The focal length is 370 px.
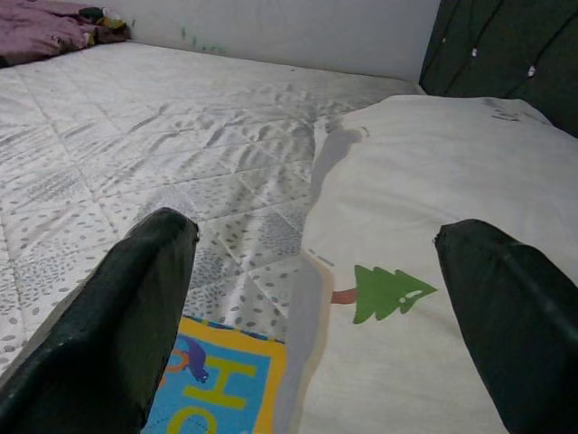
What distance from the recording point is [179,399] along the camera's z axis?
10.61 inches

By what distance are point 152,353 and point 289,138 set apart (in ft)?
2.241

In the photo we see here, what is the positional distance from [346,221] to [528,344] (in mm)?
211

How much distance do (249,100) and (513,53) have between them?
55.6cm

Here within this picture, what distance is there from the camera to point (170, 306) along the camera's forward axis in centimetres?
8.2

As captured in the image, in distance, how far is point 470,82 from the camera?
2.674 ft

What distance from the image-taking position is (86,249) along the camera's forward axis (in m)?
0.393

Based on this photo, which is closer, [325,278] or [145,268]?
[145,268]

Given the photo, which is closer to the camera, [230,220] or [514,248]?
[514,248]

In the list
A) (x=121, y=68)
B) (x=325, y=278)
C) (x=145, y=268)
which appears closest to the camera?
(x=145, y=268)

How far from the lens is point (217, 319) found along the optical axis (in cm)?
33.8

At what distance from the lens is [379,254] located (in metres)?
0.230

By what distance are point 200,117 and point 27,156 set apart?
1.063 ft

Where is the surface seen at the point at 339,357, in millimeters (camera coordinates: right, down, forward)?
(27, 74, 192)

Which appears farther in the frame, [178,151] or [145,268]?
[178,151]

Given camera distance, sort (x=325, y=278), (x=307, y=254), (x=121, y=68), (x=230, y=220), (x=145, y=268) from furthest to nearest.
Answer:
1. (x=121, y=68)
2. (x=230, y=220)
3. (x=307, y=254)
4. (x=325, y=278)
5. (x=145, y=268)

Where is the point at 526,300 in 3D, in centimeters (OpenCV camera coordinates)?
(4.4, 1.6, 6.8)

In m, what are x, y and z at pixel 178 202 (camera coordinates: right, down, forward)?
(-0.146, -0.016, 0.492)

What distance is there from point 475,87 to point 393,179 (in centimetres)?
64.0

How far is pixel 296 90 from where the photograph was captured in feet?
3.367

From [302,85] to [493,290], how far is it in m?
1.075

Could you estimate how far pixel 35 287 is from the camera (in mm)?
341

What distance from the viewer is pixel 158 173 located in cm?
55.6
